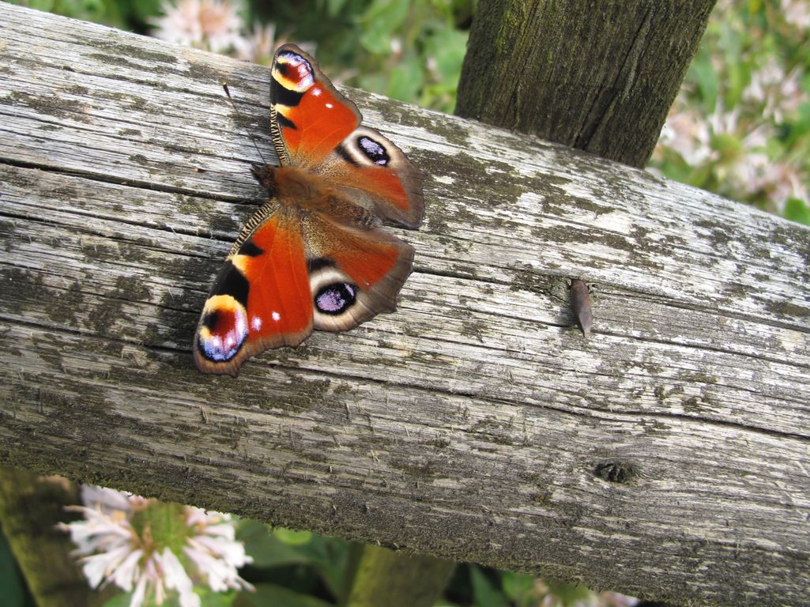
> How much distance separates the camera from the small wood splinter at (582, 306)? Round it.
The range from the camera to the small wood splinter at (582, 306) is 17 centimetres.
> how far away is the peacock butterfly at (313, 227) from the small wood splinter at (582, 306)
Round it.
The small wood splinter at (582, 306) and the peacock butterfly at (313, 227) sit about 5 centimetres from each other.
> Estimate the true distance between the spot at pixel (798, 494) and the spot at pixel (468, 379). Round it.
The vector from the spot at pixel (798, 494) to the spot at pixel (468, 379) has a length of 6 centimetres.
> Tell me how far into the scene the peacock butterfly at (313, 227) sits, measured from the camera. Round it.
Seen from the camera, the peacock butterfly at (313, 227) lies at a depth of 18 centimetres.
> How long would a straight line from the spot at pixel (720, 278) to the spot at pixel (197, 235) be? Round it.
The actual distance between the spot at pixel (720, 278) and the spot at pixel (197, 235) is close to 10 centimetres.
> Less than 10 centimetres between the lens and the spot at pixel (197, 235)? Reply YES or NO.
NO
